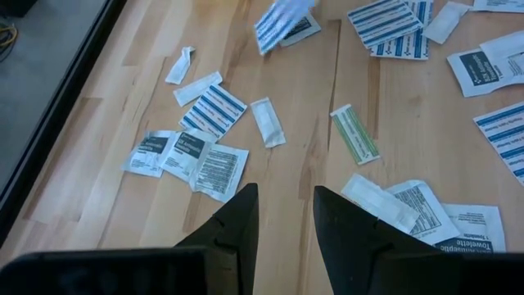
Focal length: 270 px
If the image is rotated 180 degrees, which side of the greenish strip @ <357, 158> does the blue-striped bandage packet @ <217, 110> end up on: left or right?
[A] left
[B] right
[B]

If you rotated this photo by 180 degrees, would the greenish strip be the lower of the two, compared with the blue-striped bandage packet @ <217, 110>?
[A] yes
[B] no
[B]

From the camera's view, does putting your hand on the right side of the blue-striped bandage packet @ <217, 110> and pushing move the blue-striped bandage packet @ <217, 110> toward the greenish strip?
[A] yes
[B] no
[B]

